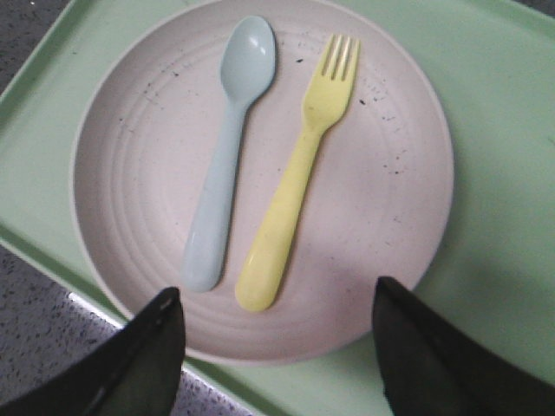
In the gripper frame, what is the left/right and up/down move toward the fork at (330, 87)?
right by 2.8 centimeters / up by 4.4 centimeters
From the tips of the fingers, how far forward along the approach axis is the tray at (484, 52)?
16.9 centimeters
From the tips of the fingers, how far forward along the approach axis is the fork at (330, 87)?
15.7 centimeters
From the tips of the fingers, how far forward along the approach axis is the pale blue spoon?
16.3 centimeters
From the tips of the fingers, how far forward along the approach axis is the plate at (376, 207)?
12.0 centimeters
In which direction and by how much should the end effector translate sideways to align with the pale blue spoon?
left by 2.0 centimeters
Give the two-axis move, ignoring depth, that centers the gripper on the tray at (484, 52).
right by 11.8 centimeters / up by 6.2 centimeters
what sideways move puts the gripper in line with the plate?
right by 5.2 centimeters
